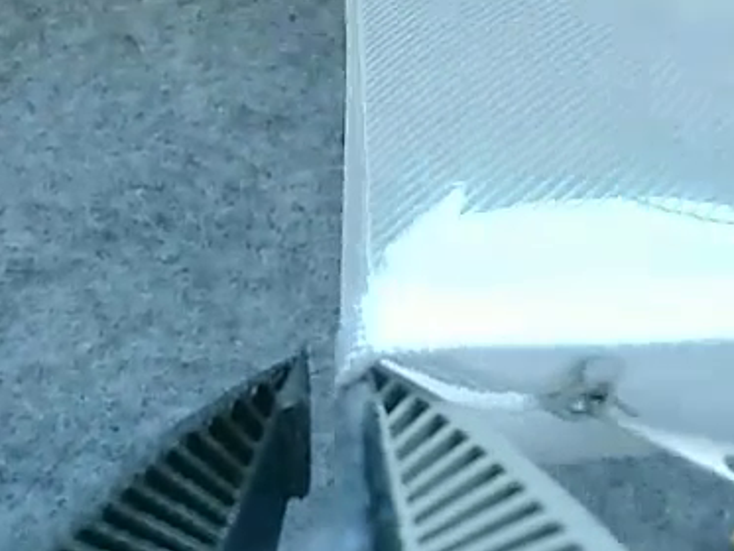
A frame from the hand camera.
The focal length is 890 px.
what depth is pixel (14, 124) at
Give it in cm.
24.3

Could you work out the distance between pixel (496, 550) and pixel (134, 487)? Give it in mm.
41

